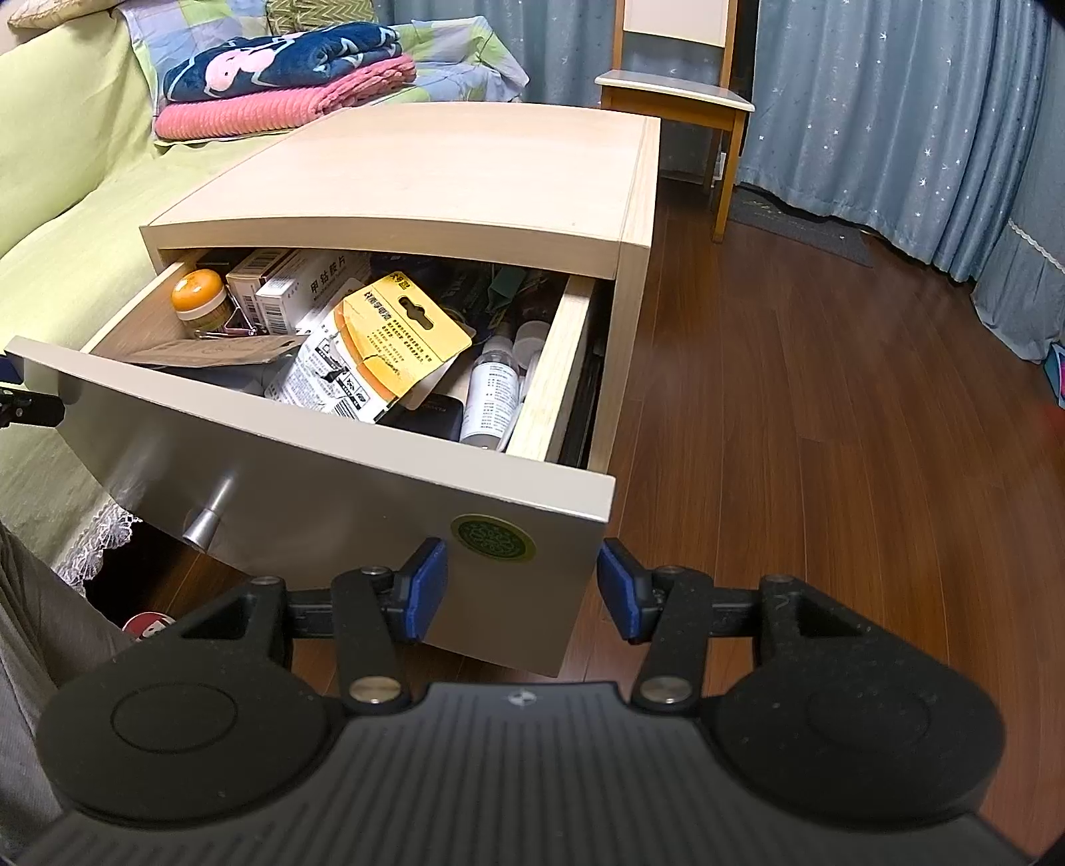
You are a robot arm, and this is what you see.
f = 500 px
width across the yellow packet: 55 mm
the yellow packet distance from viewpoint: 258 mm
